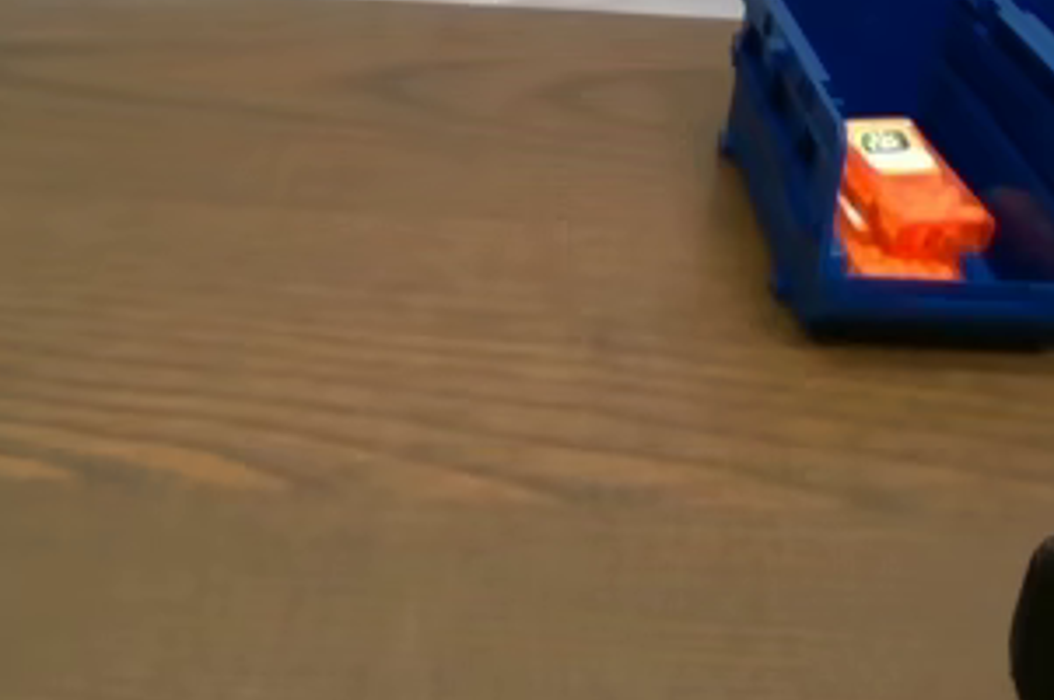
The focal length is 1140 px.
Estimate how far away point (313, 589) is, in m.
0.294
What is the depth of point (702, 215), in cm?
45.4
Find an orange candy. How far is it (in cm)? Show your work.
Pixel: (912, 208)
Endpoints: (838, 197), (978, 197)
Size in the image = 978 − 838 = 140 px
Physical size ≈ 4.6 cm
Distance = focal length × physical size / size in the image = 1140 × 4.6 / 140 = 37.5 cm
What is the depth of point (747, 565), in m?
0.308
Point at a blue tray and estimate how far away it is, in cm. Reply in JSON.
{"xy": [803, 152], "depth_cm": 39.6}
